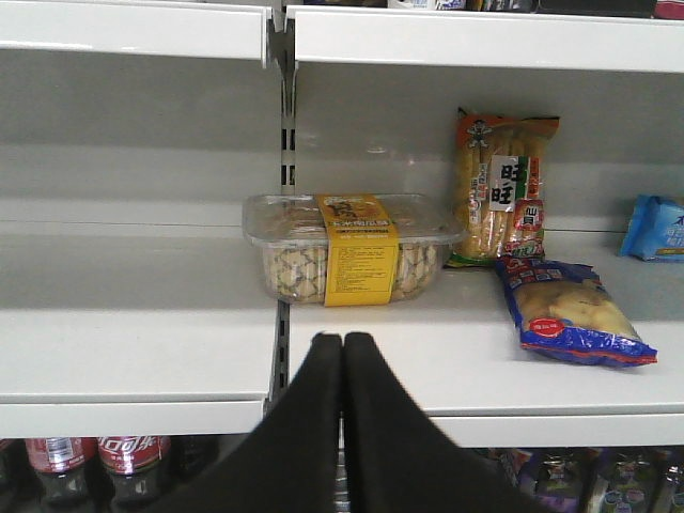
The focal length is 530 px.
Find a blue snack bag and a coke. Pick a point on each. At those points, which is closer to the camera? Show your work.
Blue snack bag: at (654, 237), depth ≈ 70.4 cm
Coke: at (134, 460), depth ≈ 60.6 cm
Compare the depths: 60.6 < 70.4
Answer: coke
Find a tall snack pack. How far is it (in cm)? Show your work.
Position in the image: (499, 159)
Edge pixels: (498, 256), (508, 117)
Apparent size = √((508 − 498)² + (256 − 117)²) = 139 px
True size ≈ 17.6 cm
Depth = focal length × true size / apparent size = 530 × 17.6 / 139 = 67.1 cm
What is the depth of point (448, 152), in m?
0.72
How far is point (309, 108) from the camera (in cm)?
68.2
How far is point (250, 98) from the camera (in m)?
0.67
